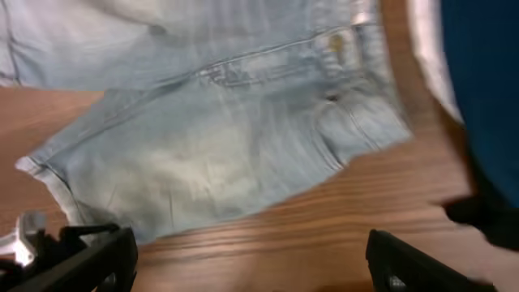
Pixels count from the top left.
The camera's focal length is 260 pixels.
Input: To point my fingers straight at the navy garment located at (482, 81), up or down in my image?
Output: up
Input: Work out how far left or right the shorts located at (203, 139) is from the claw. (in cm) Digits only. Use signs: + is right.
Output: -7.7
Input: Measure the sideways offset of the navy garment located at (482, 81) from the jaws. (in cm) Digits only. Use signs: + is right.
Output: 23.8
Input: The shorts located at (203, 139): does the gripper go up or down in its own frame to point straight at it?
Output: down
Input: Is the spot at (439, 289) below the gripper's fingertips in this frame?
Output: yes
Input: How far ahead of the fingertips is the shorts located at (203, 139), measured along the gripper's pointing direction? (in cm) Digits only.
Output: 26.3
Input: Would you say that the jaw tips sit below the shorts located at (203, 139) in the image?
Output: yes
